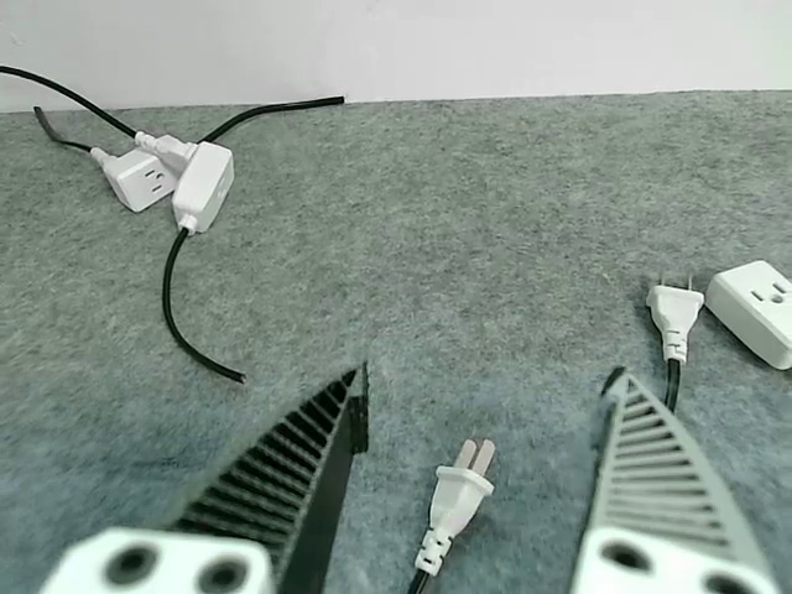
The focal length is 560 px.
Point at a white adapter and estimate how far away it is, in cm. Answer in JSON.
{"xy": [141, 180], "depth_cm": 34.5}
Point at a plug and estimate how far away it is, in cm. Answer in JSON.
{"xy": [675, 306], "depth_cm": 26.2}
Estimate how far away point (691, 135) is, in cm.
36.4
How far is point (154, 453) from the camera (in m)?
0.25
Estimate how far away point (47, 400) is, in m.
0.27
